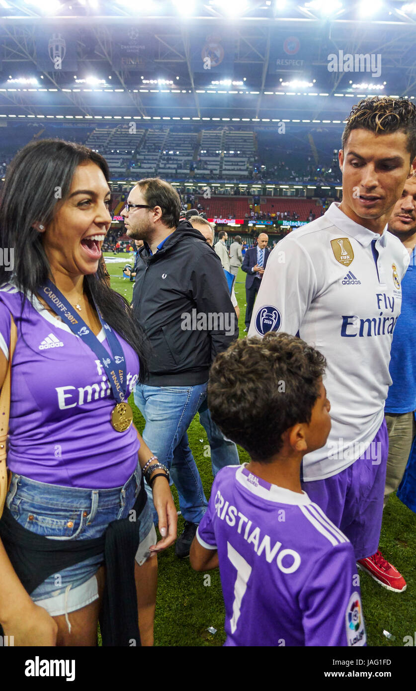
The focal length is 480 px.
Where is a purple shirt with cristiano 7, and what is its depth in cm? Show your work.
Location: (281, 566)
Opposite edges: (217, 475), (336, 645)
Size in the image = √((336 − 217)² + (645 − 475)²) = 208 px
True size ≈ 41.1 cm
Depth = focal length × true size / size in the image = 480 × 41.1 / 208 = 94.8 cm
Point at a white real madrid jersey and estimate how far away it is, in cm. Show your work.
Location: (338, 321)
Opposite edges: (329, 207), (350, 462)
Size in the image = √((350 − 329)² + (462 − 207)²) = 256 px
True size ≈ 65.9 cm
Depth = focal length × true size / size in the image = 480 × 65.9 / 256 = 123.6 cm
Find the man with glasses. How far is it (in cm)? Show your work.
Location: (177, 332)
Opposite edges: (163, 180), (188, 554)
Size in the image = √((188 − 163)² + (554 − 180)²) = 375 px
True size ≈ 144.7 cm
Depth = focal length × true size / size in the image = 480 × 144.7 / 375 = 185.2 cm
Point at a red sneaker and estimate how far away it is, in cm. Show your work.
Location: (382, 572)
Opposite edges: (359, 559), (405, 589)
Size in the image = √((405 − 359)² + (589 − 559)²) = 55 px
True size ≈ 21.9 cm
Depth = focal length × true size / size in the image = 480 × 21.9 / 55 = 191.1 cm
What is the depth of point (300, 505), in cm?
97.5
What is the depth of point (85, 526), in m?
1.038
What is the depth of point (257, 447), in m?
1.007
